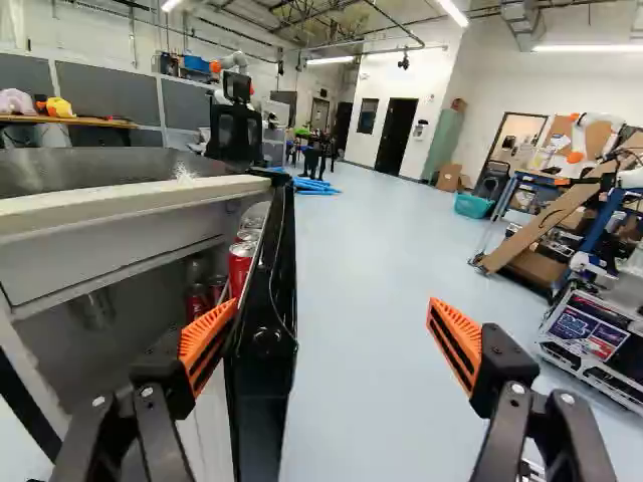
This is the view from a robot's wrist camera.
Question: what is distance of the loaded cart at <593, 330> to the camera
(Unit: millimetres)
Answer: 1101

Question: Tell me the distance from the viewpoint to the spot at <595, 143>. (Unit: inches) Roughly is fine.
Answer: 130

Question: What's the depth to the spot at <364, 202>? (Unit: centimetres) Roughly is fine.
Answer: 380

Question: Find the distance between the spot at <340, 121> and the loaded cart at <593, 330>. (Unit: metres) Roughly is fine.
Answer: 8.19

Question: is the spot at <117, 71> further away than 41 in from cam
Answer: Yes

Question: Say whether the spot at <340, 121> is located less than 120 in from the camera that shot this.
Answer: No

